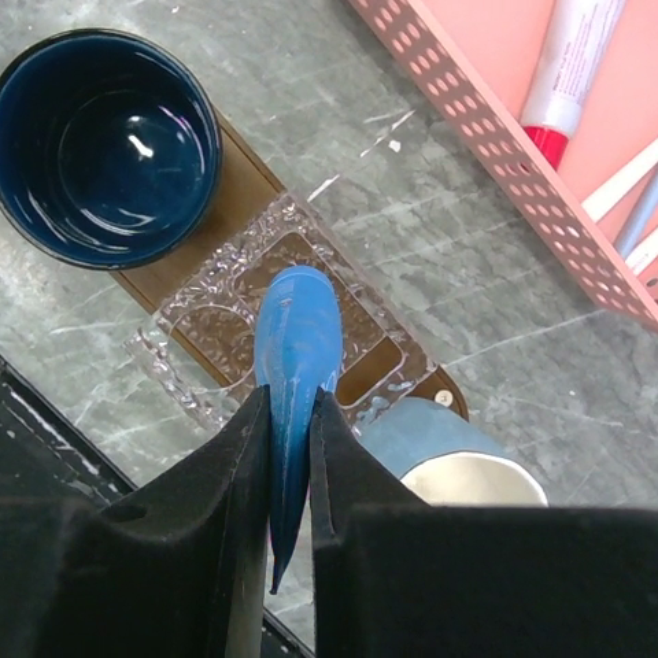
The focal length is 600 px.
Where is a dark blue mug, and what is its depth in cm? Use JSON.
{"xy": [100, 144], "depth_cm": 29.8}
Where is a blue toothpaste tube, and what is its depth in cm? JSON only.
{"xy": [296, 329], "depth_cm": 16.1}
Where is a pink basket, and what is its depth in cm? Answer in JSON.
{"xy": [491, 151], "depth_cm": 32.6}
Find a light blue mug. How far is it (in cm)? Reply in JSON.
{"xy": [450, 459], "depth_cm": 24.2}
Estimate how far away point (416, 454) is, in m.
0.25
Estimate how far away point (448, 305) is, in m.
0.38
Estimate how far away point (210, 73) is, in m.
0.33
